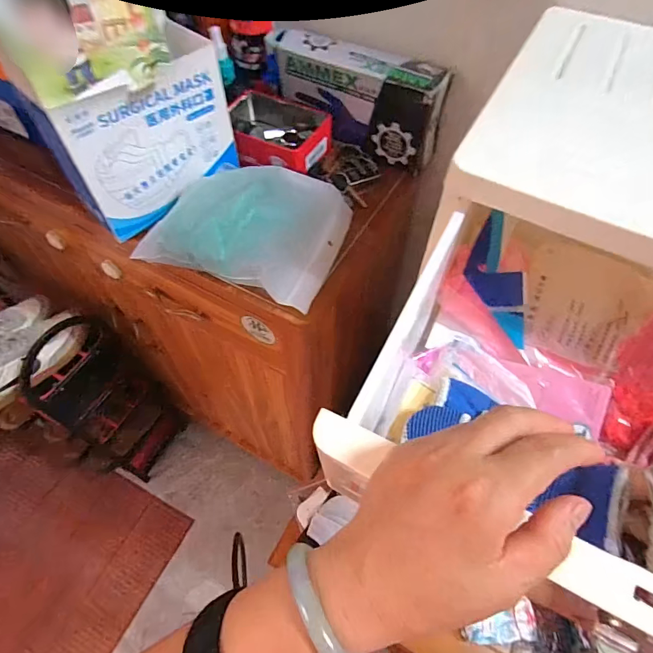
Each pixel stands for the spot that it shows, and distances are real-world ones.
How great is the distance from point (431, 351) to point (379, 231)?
0.24m

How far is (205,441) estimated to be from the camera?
1.35 m

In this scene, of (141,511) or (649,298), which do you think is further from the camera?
(141,511)

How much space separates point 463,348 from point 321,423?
190 millimetres

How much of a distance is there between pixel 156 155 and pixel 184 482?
1.10 metres

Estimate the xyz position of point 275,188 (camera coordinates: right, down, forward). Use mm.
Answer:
(-58, -157, 483)

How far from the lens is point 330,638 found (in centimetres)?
18.6

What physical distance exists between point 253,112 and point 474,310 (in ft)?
1.68

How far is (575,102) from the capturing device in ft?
1.19

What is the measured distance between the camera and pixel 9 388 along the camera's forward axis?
0.81 meters

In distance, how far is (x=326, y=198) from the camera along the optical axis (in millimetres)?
533

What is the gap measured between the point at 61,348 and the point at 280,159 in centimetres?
61.4

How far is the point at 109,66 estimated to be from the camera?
48.5 centimetres

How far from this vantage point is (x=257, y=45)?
2.068 feet

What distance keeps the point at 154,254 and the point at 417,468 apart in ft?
1.40

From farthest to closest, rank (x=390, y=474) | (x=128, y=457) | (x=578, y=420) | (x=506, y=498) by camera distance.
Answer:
(x=128, y=457)
(x=578, y=420)
(x=390, y=474)
(x=506, y=498)

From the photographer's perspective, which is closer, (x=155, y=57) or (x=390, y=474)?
(x=390, y=474)

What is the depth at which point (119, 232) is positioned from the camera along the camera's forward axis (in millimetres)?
537

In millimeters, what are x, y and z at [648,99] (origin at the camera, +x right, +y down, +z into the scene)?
(278, -196, 364)

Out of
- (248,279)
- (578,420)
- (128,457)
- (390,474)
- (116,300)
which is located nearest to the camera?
(390,474)

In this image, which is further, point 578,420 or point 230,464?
point 230,464

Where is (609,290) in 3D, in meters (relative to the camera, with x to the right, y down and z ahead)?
(0.254, -0.032, 0.379)

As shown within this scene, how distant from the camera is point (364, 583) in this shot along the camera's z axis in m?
0.19
